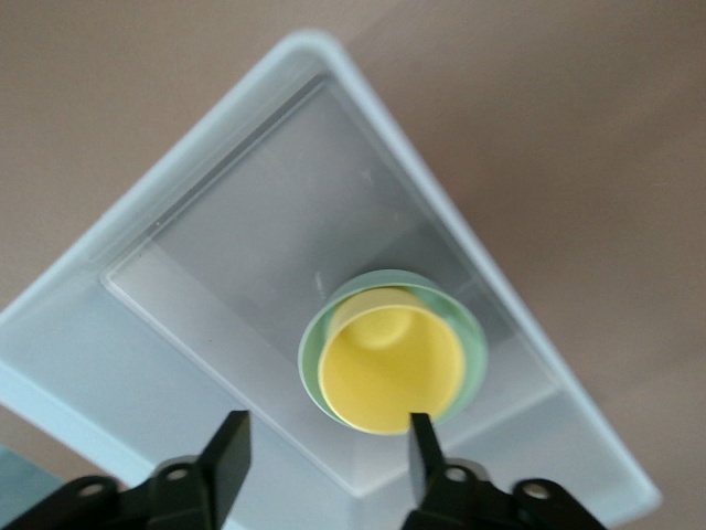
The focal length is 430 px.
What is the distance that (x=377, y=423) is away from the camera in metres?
0.27

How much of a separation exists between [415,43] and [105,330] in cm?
27.8

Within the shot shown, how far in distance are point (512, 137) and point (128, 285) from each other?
0.929 ft

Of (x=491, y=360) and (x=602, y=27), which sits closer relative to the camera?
(x=602, y=27)

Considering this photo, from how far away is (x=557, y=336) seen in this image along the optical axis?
0.33 metres

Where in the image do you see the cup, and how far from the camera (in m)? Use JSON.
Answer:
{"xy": [392, 364], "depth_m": 0.299}

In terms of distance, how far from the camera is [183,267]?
30.4 centimetres

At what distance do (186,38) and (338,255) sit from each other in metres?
0.16

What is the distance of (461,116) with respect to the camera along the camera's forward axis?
0.843ft

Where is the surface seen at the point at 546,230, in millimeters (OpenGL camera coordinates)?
(129, 27, -289)

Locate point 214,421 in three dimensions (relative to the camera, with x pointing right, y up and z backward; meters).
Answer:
(-0.112, -0.120, -0.337)

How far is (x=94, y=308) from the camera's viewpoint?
30.0 cm

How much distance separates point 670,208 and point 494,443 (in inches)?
8.84

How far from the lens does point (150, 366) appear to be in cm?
31.5

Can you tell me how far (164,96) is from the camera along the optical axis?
254 millimetres

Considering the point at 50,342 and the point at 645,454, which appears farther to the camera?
the point at 645,454

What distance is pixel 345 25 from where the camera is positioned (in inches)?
9.29
